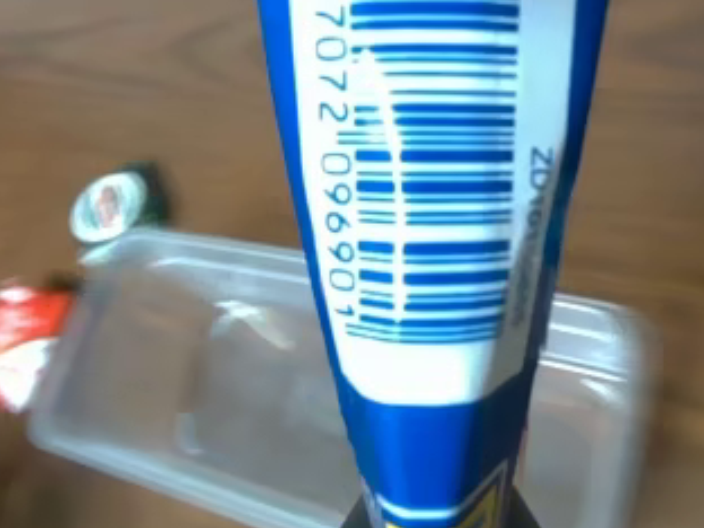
| nearer of the point at 323,400 and the point at 400,427 | the point at 400,427 |
| closer to camera (the point at 262,332 vs the point at 689,425) | the point at 689,425 |
| range to the point at 249,62 | 608 millimeters |
| camera proximity the point at 28,256 vs the point at 156,321 | the point at 156,321 |
| estimated 3D distance, the point at 28,256 to the point at 262,332 | 256 millimeters |
| the point at 156,321 to the point at 400,427 straight line | 511 millimeters |
